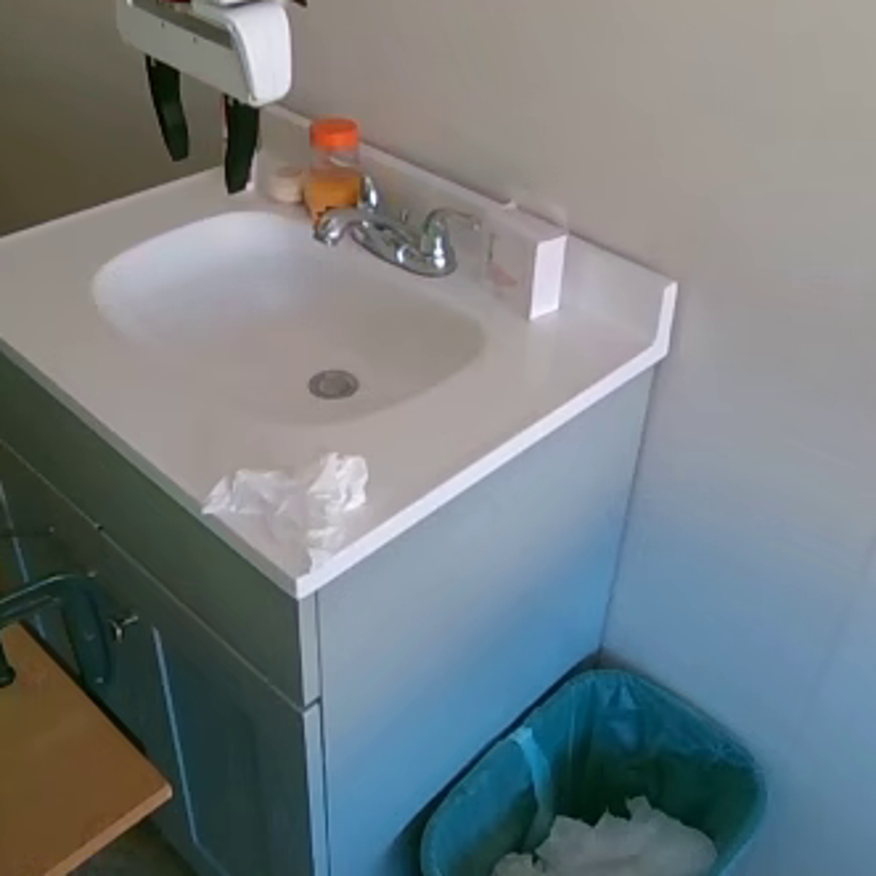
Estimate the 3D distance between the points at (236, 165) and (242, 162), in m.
0.006
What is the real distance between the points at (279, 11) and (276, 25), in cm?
1.1
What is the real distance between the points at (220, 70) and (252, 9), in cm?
6.3
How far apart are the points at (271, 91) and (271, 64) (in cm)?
2.1
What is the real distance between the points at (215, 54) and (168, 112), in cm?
12.0
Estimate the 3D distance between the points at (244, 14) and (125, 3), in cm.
16.8
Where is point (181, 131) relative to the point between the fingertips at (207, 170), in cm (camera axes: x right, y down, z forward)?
-2.6, -3.8, 0.8
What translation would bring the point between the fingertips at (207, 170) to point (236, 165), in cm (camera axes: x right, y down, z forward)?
3.5, 0.5, -4.6
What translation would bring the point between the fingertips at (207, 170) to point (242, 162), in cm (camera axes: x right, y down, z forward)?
3.9, 0.2, -4.3
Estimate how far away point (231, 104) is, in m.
0.856
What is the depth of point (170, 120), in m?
0.936
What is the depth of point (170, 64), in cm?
91.0
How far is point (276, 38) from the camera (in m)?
0.808
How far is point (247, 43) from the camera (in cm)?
79.1
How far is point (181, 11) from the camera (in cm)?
84.4
